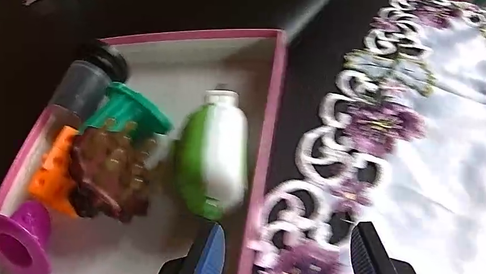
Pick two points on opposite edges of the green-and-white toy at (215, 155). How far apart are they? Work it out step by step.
Physical span: about 3.9 cm
Endpoints: (175, 155), (247, 155)
Apparent span = 247 - 175 = 72 px
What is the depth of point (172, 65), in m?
0.303
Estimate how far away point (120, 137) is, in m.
0.186
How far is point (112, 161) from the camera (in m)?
0.176
